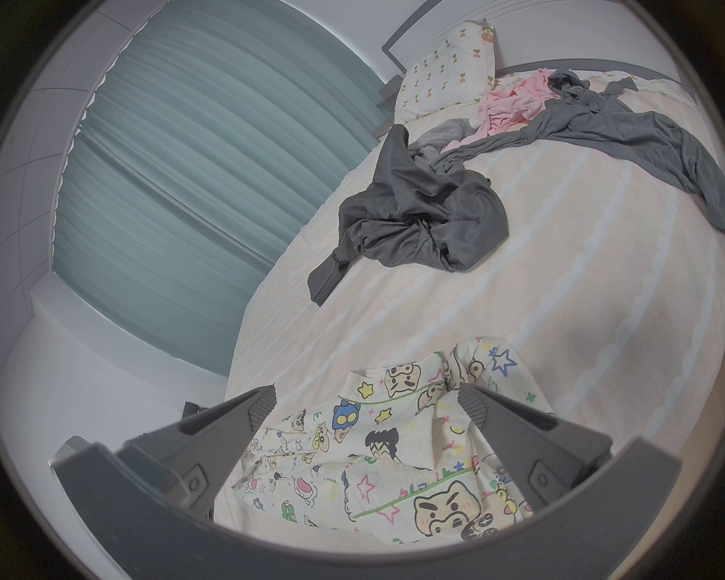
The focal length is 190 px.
Along the camera's viewing axis, the spot at pixel (483, 201) is 217mm out.
The spot at pixel (489, 256) appears at a camera distance of 219mm.
From the spot at pixel (255, 144) to the spot at pixel (195, 190) it is 551mm.
The distance from the spot at pixel (483, 201) to the spot at pixel (489, 256) is 73mm.
The distance between the camera and the spot at pixel (260, 182) comes out to 1202mm.
The camera depth at the spot at pixel (255, 144) is 1056mm.
